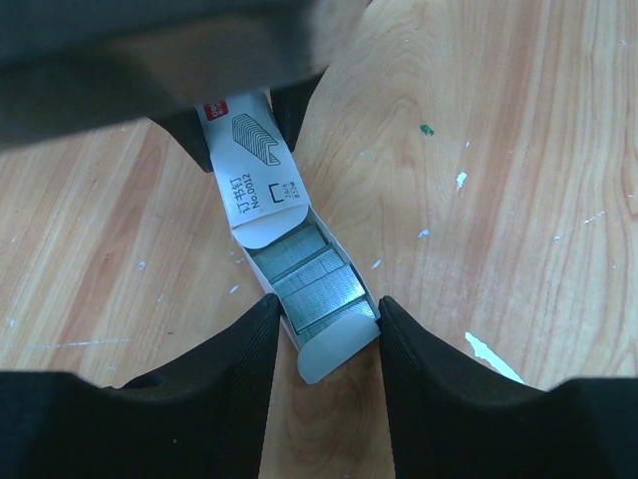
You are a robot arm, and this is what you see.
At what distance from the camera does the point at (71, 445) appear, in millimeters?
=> It's 35 millimeters away.
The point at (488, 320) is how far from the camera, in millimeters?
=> Maybe 148 millimeters.
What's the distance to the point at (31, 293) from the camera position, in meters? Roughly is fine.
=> 0.18 meters or so.
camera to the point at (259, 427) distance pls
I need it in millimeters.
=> Depth: 102 millimeters.
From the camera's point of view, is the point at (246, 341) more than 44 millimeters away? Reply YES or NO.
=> YES
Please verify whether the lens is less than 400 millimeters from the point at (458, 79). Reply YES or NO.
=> YES
